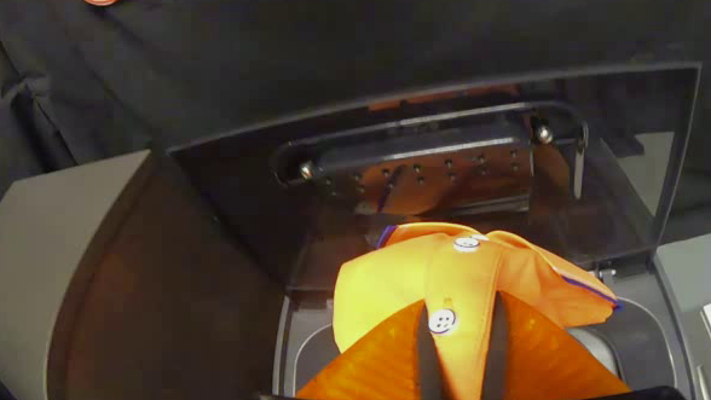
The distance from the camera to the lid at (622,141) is 22 cm.
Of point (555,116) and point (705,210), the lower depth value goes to point (555,116).
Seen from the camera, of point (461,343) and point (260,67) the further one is point (260,67).
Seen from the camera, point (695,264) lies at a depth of 86 cm.
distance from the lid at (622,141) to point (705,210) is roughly 107 cm
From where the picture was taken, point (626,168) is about 23 cm away.
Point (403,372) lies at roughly 10 cm from the camera.
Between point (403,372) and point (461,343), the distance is 2 cm.
